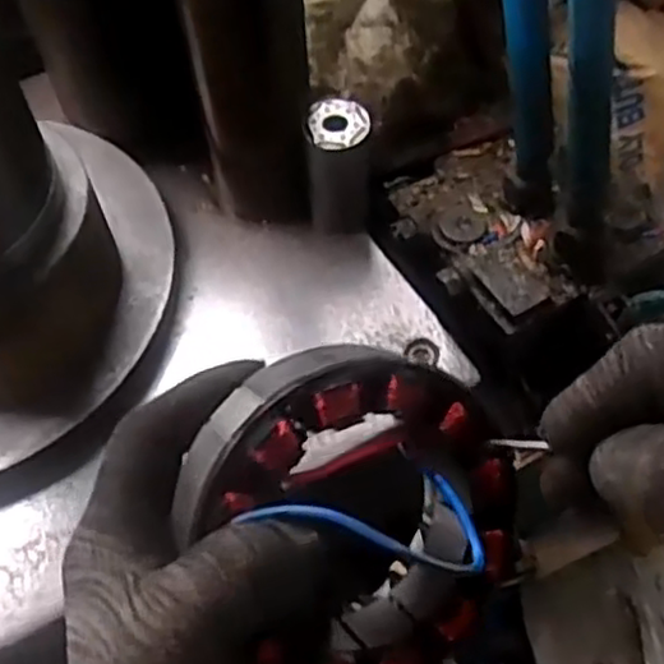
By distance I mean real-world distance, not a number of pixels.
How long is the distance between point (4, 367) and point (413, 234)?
325mm

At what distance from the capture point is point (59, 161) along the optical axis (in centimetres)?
43.1

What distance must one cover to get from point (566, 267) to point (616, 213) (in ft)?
0.240

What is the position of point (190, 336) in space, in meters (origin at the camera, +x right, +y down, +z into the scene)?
(-0.081, 0.003, 0.482)

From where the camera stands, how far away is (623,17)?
971 mm

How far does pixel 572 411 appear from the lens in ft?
0.823

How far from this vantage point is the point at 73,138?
0.542m

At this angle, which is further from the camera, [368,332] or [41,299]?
[368,332]

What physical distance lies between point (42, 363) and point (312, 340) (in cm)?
14.9

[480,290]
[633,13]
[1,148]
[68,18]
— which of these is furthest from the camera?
[633,13]

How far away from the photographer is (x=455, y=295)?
606 mm

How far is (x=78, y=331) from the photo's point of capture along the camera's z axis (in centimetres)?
41.9

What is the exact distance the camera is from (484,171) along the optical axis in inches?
26.01

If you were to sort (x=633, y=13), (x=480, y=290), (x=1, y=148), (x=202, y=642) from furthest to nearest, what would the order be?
(x=633, y=13)
(x=480, y=290)
(x=1, y=148)
(x=202, y=642)

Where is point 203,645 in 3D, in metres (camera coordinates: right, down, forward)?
(-0.034, 0.083, 0.223)

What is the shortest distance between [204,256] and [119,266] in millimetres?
57

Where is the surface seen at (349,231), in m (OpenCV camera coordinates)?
(0.010, -0.061, 0.514)

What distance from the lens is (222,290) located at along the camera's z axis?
500 millimetres

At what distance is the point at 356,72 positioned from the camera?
0.656 metres

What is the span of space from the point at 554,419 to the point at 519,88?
34.7 cm

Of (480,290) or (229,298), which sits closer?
(229,298)

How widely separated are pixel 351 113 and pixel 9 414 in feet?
0.805

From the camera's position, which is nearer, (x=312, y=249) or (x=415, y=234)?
(x=312, y=249)
